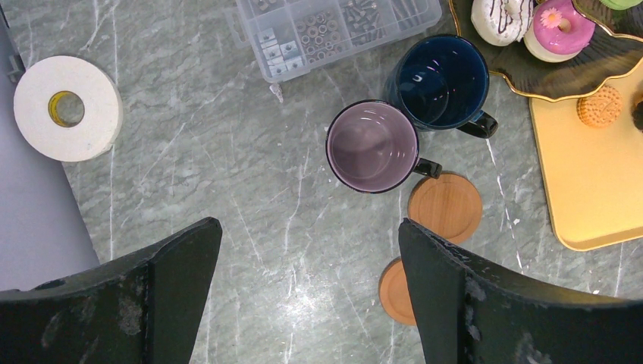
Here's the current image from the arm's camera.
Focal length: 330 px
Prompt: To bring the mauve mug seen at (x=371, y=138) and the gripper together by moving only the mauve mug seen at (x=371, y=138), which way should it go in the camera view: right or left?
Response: left

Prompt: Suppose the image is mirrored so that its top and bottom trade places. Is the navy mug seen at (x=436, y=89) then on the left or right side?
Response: right

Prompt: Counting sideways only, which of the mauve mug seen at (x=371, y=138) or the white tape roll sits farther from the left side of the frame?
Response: the mauve mug

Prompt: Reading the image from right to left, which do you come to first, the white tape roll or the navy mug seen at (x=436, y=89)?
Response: the navy mug

